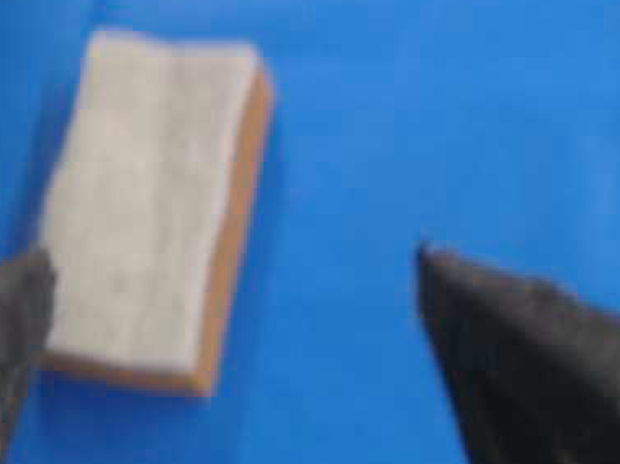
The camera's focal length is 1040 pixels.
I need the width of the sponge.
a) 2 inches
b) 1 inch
a) 2 inches
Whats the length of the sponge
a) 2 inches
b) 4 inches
b) 4 inches
